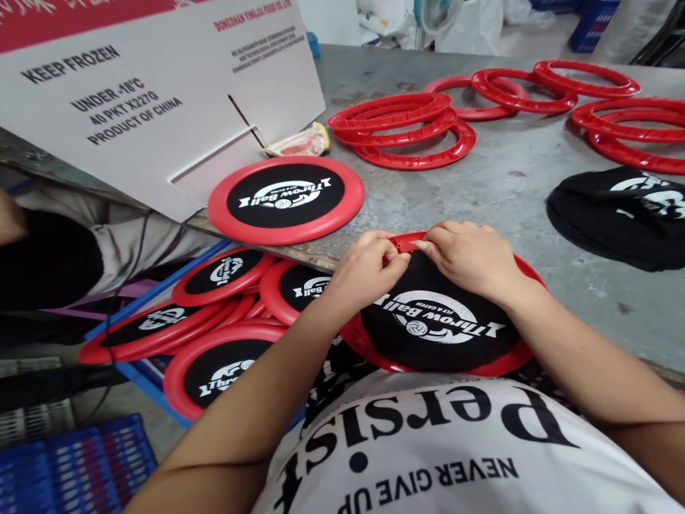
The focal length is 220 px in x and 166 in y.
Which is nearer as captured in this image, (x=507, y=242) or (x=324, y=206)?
(x=507, y=242)

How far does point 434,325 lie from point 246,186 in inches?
19.16

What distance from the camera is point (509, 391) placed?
6.54 inches

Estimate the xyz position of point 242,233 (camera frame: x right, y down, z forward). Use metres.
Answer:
(-0.171, -0.054, 0.442)

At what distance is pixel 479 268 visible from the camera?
0.199 m

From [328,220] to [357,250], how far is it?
18.7 cm

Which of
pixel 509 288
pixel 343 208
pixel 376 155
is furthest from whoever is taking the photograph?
pixel 376 155

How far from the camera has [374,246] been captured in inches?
10.18

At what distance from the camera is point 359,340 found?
1.176 ft

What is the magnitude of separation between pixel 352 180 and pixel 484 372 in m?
0.481

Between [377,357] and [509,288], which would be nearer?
[509,288]

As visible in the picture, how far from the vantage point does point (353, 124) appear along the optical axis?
491 millimetres

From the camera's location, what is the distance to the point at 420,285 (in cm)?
28.7

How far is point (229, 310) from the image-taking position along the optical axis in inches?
27.91

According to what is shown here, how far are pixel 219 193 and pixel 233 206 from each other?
50 mm

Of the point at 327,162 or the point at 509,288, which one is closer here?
the point at 509,288

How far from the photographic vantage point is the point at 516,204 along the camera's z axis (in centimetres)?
37.4

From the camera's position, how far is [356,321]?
1.160ft

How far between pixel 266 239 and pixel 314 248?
0.278ft

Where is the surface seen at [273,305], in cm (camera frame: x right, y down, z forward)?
(-14.4, 13.8, 52.7)

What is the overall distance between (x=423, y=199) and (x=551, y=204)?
0.786 feet

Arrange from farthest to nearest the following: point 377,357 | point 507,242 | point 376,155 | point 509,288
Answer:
point 376,155, point 377,357, point 507,242, point 509,288

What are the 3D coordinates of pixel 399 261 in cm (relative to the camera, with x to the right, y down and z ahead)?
(6.8, 0.7, 26.0)
